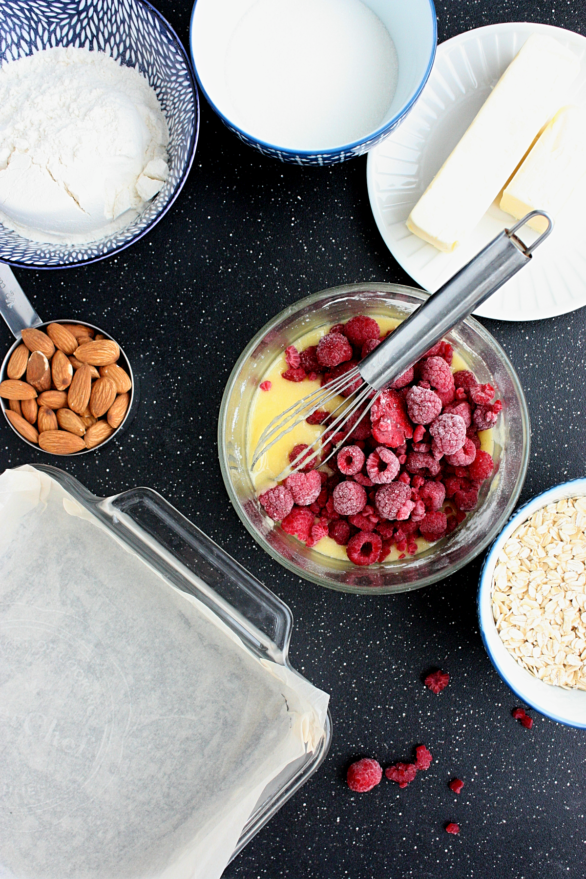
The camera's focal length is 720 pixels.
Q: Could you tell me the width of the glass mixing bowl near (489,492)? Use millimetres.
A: 189 mm
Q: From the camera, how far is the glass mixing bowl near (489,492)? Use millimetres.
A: 445 mm
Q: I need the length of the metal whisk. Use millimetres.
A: 196 mm
